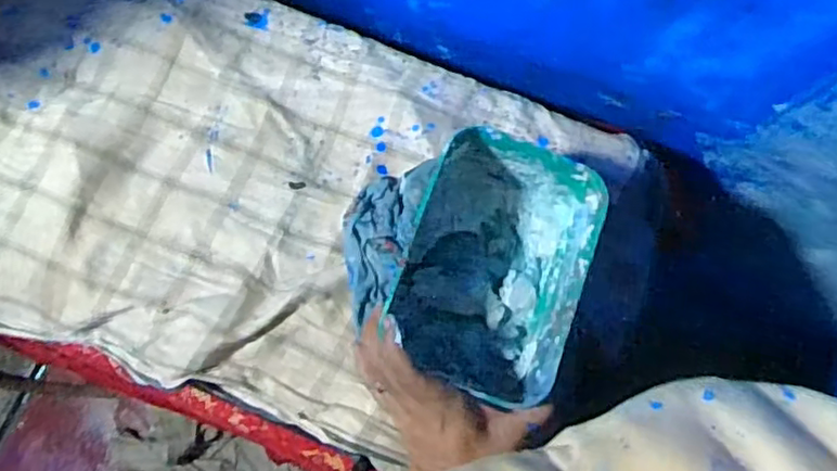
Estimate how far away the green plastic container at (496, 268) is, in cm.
58.0
